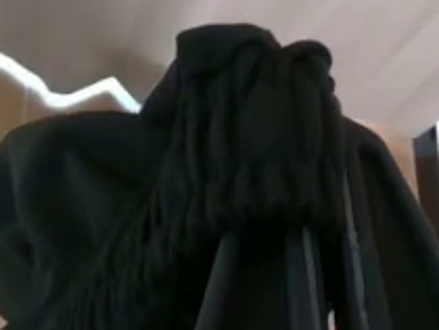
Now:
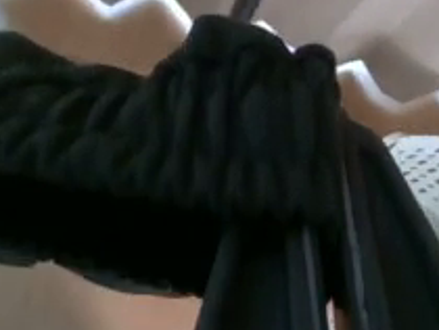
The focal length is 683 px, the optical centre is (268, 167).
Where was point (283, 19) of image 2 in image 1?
[14, 42]
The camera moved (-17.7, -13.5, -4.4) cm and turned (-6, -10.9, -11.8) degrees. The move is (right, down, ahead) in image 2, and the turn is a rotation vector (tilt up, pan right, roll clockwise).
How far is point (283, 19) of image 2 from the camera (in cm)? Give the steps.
Same point in image 1: (14, 42)
Lens distortion: small
Without the rotation = (14, 42) rotated by (6, 10.9, 11.8) degrees = (185, -61)
Parallax in x = 185 - 283 = -98 px
Pixels from centre = 185 - 268 = -83 px
Depth = (focal length * move right - pixels from centre * move ahead) / parallax = (683 * (-17.7) - (-83) * (-4.4)) / (-98) = (-12089.1 - 365.2) / (-98) = -12454.3 / (-98) = 127.1 cm
